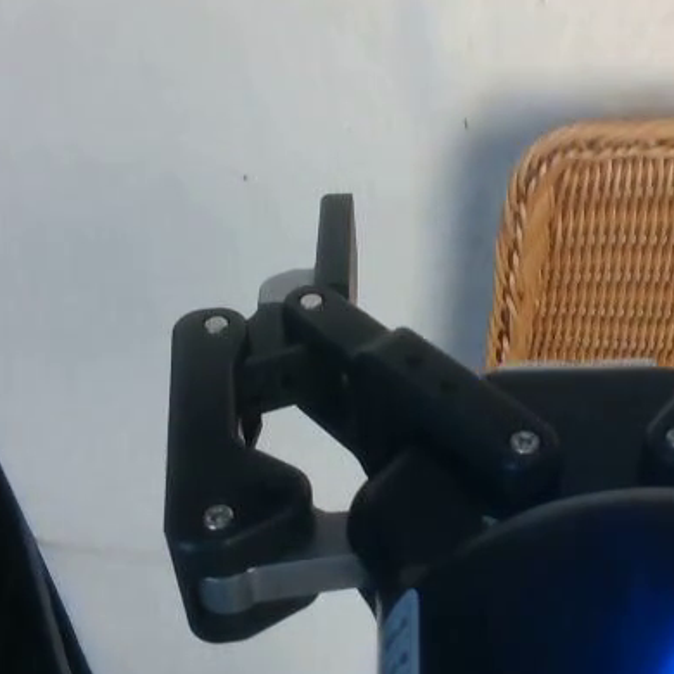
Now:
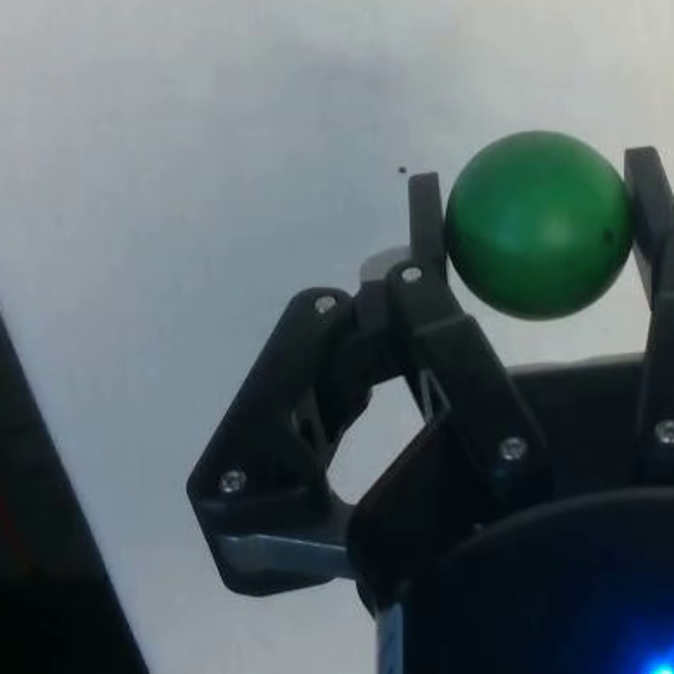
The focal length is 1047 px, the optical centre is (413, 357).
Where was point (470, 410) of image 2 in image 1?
moved
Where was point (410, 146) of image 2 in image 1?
out of view
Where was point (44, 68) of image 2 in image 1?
out of view
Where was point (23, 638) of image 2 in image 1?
out of view
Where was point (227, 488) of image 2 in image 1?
moved
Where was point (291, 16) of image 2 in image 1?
out of view
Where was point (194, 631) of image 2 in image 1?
out of view
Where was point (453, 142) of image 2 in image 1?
out of view
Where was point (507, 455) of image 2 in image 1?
moved
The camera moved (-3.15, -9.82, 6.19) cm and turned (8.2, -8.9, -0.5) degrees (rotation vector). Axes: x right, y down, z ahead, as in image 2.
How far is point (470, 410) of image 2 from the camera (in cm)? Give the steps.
Match in image 1: it moved, so can't triangulate
Depth ≈ 14.3 cm
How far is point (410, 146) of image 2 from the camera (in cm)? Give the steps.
Match in image 1: out of view, so can't triangulate
Depth ≈ 37.0 cm
